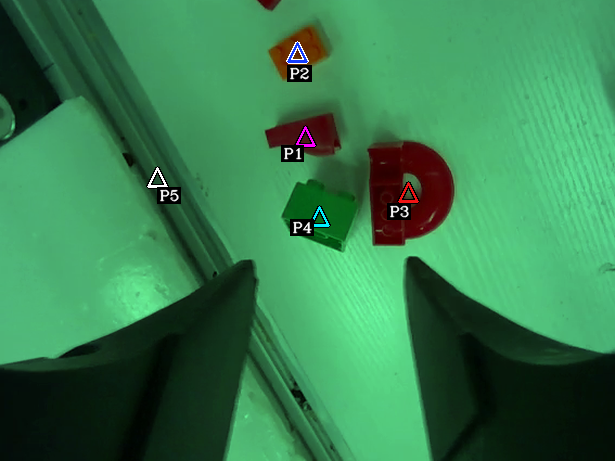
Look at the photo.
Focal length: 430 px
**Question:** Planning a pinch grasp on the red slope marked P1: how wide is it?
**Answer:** 1.6 cm

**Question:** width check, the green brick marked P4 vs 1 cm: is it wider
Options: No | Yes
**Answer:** Yes

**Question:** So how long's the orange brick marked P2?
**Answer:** 2.6 cm

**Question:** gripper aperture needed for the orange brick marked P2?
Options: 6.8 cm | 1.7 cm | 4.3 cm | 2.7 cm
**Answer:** 1.7 cm

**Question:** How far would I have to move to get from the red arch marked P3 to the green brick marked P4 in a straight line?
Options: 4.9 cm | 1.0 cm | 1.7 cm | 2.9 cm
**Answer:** 4.9 cm

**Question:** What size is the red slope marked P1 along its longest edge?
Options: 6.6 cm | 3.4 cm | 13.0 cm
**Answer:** 3.4 cm

